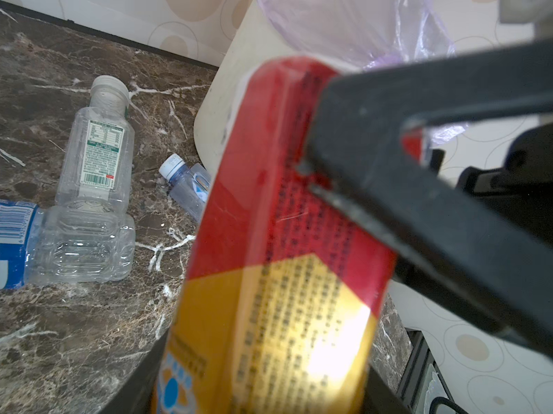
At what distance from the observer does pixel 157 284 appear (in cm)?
25.7

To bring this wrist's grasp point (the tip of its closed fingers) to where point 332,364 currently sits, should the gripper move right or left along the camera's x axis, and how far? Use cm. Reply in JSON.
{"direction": "right", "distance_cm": 2.1}

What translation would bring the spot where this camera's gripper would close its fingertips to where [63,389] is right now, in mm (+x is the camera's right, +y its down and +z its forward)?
(-169, 94, 84)

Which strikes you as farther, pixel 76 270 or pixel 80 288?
pixel 80 288

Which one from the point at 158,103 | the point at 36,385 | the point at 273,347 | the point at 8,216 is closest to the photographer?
the point at 273,347

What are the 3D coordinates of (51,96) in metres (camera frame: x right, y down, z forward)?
(-0.267, -0.123, 0.249)

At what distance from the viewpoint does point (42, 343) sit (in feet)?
0.583

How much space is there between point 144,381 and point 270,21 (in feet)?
0.878

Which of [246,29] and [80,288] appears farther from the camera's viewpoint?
[246,29]

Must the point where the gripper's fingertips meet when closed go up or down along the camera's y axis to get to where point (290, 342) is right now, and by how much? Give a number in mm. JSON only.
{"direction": "up", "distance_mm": 26}

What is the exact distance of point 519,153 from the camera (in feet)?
0.317

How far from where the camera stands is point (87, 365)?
0.193 metres

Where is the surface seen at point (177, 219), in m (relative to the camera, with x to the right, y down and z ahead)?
(-0.135, 0.016, 0.301)

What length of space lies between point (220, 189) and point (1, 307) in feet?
0.835

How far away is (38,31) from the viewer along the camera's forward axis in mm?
263

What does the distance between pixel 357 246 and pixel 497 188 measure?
0.342 ft

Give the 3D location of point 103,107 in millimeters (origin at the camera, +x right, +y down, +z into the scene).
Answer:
(-193, -104, 239)

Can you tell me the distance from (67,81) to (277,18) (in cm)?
27.0

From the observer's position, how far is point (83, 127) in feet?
0.682

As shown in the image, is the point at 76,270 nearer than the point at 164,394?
No

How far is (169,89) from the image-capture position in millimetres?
375

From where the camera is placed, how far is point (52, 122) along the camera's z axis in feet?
0.787

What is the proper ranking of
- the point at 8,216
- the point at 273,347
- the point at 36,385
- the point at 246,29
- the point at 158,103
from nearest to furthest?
the point at 273,347, the point at 8,216, the point at 36,385, the point at 246,29, the point at 158,103

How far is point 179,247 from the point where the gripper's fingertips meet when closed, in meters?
0.228

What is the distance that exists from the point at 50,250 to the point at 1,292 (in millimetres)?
66

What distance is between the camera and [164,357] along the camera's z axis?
5.7 cm

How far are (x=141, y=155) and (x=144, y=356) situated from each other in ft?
0.953
